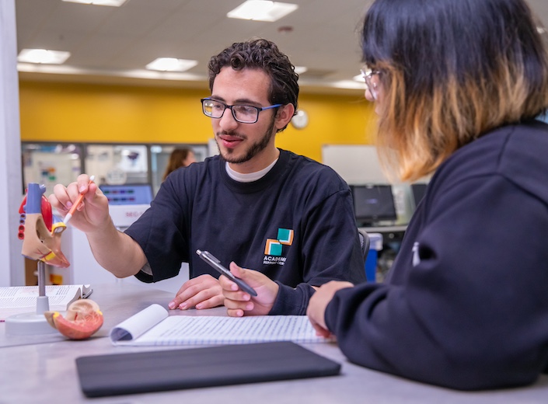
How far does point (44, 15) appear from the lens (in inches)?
245

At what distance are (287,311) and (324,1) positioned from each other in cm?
535

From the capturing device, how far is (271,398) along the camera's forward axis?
2.25 ft

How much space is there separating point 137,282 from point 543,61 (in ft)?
6.28

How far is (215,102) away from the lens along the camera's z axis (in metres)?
1.73

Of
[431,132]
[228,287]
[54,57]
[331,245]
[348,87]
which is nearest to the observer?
[431,132]

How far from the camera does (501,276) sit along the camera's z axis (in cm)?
68

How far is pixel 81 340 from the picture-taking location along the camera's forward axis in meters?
1.02

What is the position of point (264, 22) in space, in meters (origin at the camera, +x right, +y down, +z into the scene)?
(-0.10, -1.97, 6.64)

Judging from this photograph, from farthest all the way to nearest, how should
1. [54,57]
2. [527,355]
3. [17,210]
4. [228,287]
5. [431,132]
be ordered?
1. [54,57]
2. [17,210]
3. [228,287]
4. [431,132]
5. [527,355]

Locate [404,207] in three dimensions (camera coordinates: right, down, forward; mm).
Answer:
(1561, 70, 7242)

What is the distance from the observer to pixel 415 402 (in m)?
0.67

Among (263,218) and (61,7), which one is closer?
(263,218)

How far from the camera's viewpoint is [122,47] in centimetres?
749

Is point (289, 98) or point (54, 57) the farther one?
point (54, 57)

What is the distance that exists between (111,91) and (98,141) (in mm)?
825

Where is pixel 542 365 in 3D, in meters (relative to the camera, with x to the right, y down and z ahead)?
(0.33, 0.20, 0.74)

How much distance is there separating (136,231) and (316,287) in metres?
0.56

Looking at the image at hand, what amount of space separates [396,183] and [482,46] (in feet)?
0.87

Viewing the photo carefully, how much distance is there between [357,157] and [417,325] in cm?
940

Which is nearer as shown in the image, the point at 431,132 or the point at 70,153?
the point at 431,132

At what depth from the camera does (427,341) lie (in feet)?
2.32

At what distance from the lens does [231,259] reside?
66.7 inches
